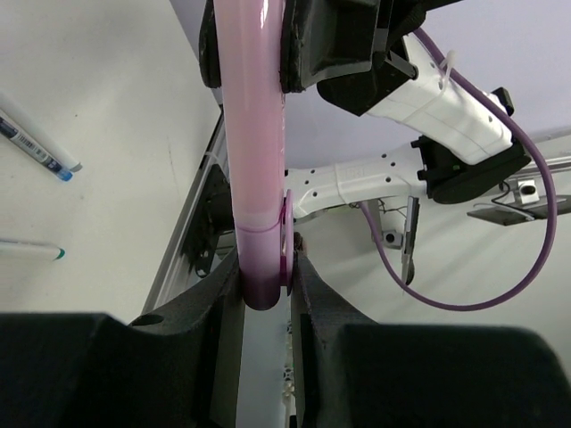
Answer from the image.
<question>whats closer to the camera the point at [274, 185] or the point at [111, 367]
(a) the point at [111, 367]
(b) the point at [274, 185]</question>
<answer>(a)</answer>
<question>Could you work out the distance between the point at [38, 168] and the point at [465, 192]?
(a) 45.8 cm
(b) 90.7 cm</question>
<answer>(a)</answer>
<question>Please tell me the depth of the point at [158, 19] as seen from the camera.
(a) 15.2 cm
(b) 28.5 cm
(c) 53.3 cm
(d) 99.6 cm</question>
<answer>(c)</answer>
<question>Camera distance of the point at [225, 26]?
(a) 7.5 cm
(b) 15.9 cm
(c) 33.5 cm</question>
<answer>(a)</answer>
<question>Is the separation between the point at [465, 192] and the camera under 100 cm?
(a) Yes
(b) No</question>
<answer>(a)</answer>
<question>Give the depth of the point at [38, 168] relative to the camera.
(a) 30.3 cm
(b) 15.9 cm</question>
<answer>(a)</answer>
